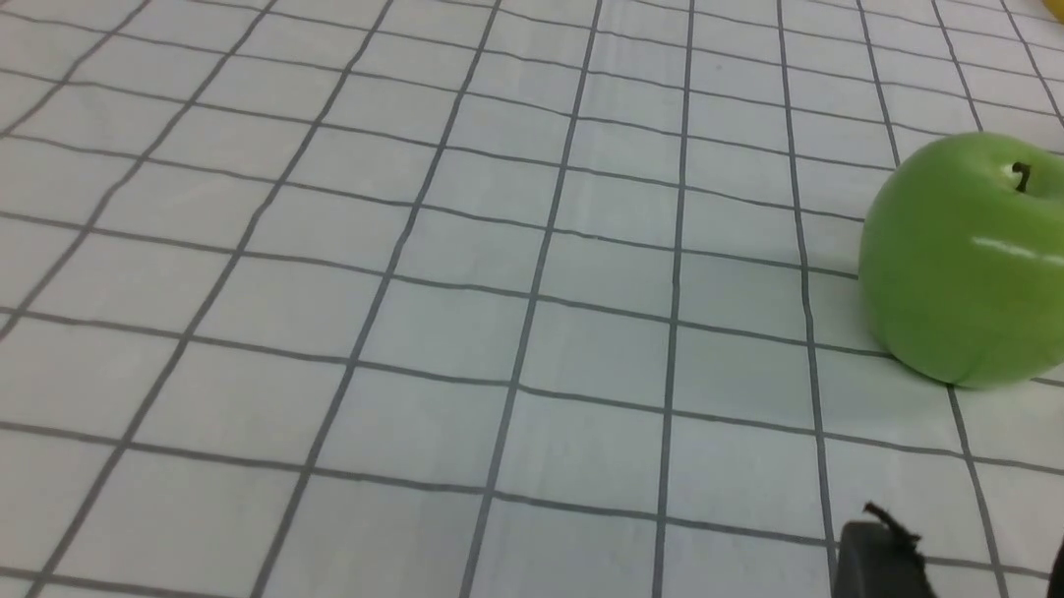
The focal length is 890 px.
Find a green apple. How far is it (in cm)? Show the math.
Pixel: (994, 247)
Edge pixels: (937, 379), (1038, 148)
Apparent size = √((1038 - 937)² + (379 - 148)²) = 252 px
Real size ≈ 7.9 cm
Depth = focal length · real size / apparent size = 890 · 7.9 / 252 = 27.9 cm
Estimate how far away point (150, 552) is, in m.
0.215
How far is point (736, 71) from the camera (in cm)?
43.7
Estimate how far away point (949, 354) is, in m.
0.284
